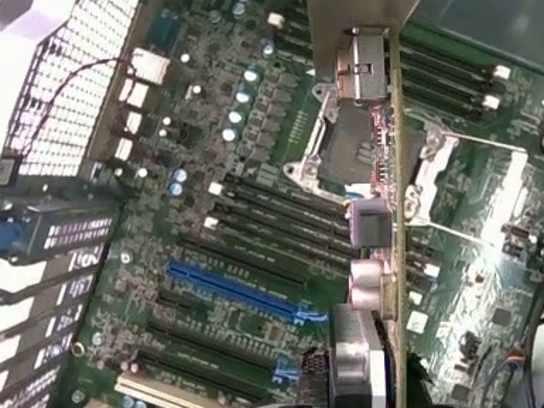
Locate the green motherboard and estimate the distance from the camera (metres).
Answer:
(223, 143), 0.374 metres

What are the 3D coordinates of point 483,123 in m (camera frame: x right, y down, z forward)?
(0.140, -0.053, 0.355)

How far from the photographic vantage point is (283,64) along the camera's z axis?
36.8cm

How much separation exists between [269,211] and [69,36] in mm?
156

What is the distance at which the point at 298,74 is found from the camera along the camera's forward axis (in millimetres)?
368

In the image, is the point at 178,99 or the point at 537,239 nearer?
the point at 537,239

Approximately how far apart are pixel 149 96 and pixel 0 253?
13.2cm

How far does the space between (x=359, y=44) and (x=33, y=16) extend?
0.568 feet

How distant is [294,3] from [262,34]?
0.03 meters

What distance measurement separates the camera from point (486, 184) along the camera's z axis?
357 mm

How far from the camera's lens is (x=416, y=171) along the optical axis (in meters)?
0.36

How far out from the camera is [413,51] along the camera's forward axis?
35.8 centimetres

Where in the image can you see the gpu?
(382,201)

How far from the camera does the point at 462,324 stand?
361mm

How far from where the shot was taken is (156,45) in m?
0.36

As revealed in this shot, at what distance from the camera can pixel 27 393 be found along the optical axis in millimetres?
341

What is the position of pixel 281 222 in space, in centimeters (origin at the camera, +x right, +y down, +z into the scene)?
(0.7, 1.2, 37.0)

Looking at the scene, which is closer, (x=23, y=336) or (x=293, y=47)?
(x=23, y=336)

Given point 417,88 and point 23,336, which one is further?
point 417,88
